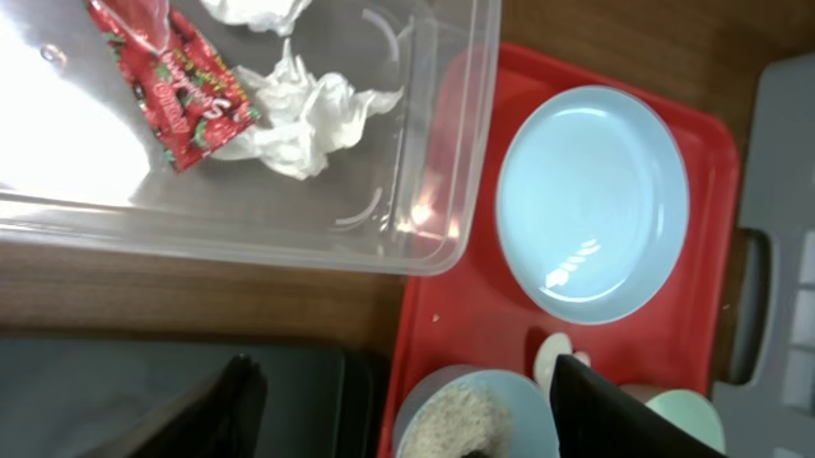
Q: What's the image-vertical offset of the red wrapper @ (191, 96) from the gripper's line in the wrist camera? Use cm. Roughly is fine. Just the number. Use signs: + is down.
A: -4
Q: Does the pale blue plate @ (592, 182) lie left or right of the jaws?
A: right
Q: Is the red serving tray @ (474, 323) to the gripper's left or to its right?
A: right
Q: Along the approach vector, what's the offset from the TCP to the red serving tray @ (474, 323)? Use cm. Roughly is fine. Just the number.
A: 18
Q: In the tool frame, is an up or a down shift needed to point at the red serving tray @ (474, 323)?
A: down
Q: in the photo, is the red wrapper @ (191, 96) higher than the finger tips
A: yes
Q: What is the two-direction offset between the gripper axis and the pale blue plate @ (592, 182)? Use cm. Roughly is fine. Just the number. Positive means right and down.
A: 15, 4
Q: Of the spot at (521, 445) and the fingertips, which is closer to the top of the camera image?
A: the fingertips
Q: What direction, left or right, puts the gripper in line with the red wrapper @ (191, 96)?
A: left
